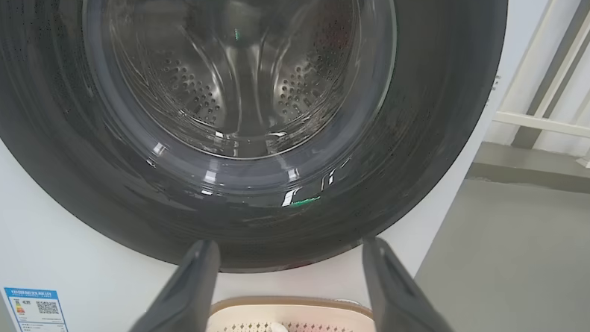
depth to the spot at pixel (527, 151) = 61.5 in
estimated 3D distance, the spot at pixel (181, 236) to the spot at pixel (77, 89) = 7.3 in
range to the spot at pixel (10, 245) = 16.5 in
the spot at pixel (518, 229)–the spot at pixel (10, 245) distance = 47.5 in
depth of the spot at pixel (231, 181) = 17.3 in
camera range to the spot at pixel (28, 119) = 12.8 in
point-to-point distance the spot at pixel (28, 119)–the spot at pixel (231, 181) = 8.4 in
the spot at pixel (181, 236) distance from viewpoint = 16.1 in
